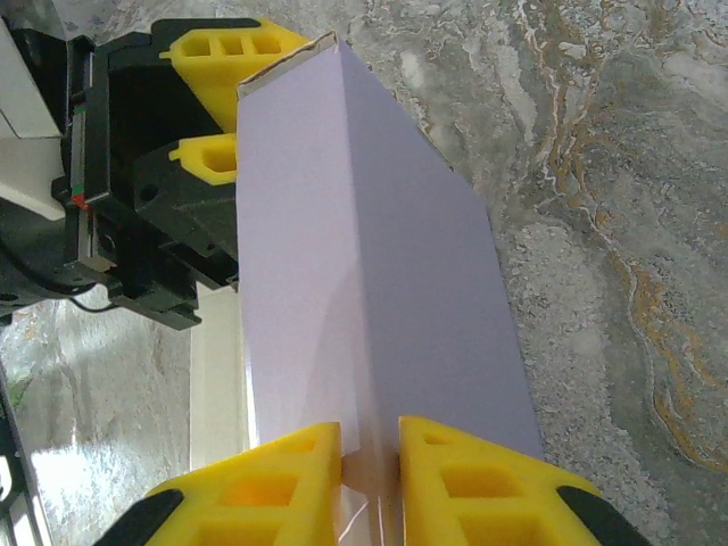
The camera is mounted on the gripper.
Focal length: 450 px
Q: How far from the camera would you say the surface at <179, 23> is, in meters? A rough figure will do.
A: 0.16
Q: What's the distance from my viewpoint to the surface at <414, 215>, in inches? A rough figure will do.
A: 6
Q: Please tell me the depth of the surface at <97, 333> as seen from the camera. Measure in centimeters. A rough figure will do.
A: 39
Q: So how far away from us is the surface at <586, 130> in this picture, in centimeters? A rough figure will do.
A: 23
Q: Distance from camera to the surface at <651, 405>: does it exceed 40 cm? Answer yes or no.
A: No.
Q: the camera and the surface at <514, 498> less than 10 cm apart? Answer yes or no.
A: Yes.
